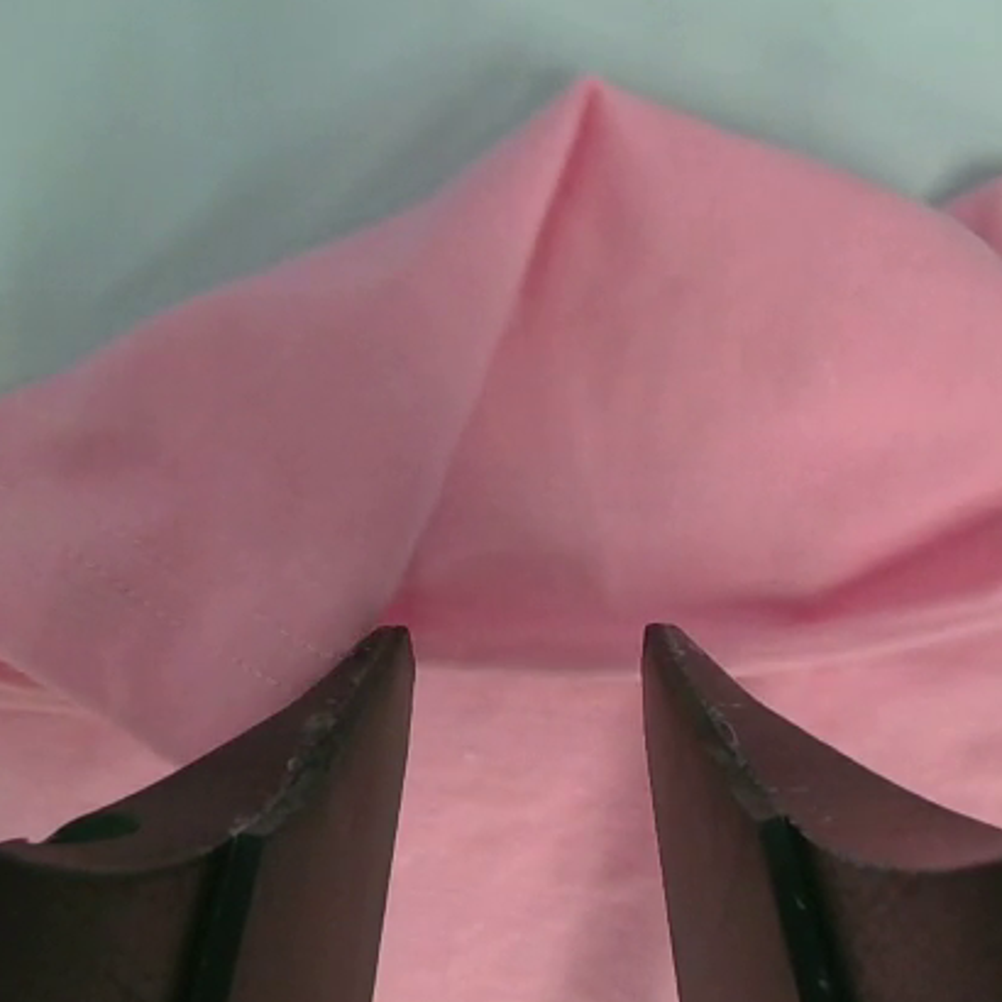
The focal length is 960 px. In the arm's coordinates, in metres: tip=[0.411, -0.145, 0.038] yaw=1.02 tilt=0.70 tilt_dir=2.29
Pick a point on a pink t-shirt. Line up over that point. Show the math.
Pink t-shirt: at (719, 358)
Where the gripper would land: (502, 624)
Gap right in the image ≈ 0.033 m
Gap up in the image ≈ 0.045 m
Image right, in the arm's axes = (cos(yaw), sin(yaw)) = (cos(1.02), sin(1.02)) = (0.523, 0.852)
Image up, in the arm's axes = (-sin(yaw), cos(yaw)) = (-0.852, 0.523)
Move = gap right · image right + gap up · image up = 0.033 · (0.523, 0.852) + 0.045 · (-0.852, 0.523) = (-0.021, 0.052) m
New position = tip + move = (0.411, -0.145) + (-0.021, 0.052) = (0.390, -0.093) m
Distance to move = √((-0.021)² + 0.052²) = 0.056 m
Lined up before the move (within 0.02 m)? 0.056 ≥ 0.02, so no
